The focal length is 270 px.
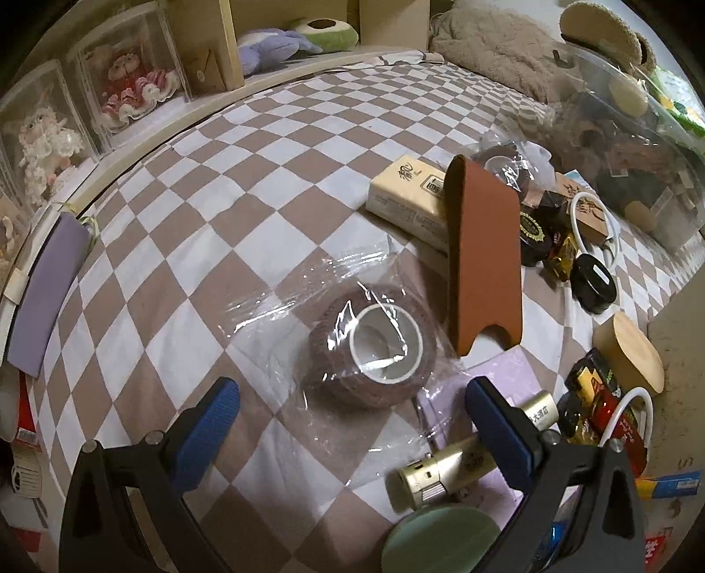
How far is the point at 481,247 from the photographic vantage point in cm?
12.1

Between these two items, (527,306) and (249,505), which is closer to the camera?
(249,505)

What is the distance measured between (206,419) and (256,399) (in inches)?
1.20

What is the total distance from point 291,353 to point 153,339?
0.079 m

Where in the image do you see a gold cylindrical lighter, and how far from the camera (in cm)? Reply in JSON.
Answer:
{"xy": [450, 467], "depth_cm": 8.4}

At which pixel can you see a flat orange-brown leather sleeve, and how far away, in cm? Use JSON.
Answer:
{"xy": [483, 260], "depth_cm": 12.1}

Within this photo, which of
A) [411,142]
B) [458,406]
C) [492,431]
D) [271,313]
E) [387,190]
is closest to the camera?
[492,431]

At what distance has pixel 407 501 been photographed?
87 mm

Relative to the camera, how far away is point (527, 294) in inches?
5.92

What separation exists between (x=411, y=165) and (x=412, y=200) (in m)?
0.038

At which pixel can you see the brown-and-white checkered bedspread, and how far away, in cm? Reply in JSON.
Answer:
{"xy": [220, 199], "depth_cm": 17.3}

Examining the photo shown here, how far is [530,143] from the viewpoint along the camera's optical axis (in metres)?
0.191

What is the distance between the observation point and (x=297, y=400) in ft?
0.353

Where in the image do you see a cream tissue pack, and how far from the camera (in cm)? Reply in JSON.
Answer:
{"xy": [410, 199], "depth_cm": 14.5}

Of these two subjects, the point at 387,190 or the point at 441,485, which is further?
the point at 387,190

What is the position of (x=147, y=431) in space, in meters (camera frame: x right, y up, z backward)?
(-0.098, -0.062, -0.093)

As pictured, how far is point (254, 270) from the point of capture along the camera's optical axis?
0.461 ft

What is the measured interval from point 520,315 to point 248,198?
189mm

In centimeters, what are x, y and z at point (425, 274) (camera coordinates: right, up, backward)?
(4.2, 1.6, -14.8)

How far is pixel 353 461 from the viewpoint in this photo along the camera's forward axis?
0.312ft

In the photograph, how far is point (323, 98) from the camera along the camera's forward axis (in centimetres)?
29.1
